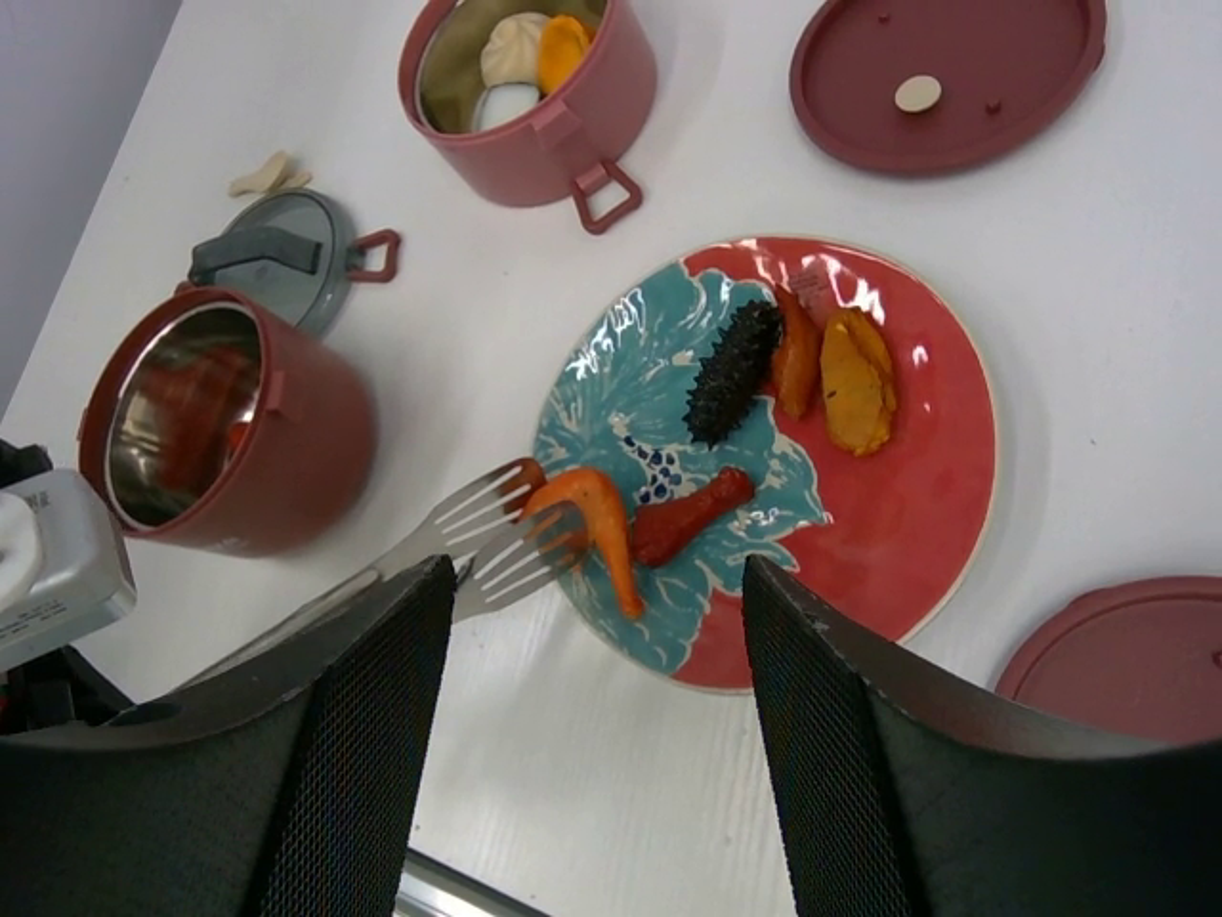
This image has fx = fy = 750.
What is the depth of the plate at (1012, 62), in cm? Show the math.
Real span ≈ 13.7 cm
Edges: (791, 86), (1083, 86)
Span in pixels = 1083 - 791 = 292 px
Distance = focal length · real span / span in pixels = 750 · 13.7 / 292 = 35.2 cm
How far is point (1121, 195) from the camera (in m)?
0.327
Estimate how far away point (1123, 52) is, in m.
0.344
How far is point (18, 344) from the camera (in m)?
0.702
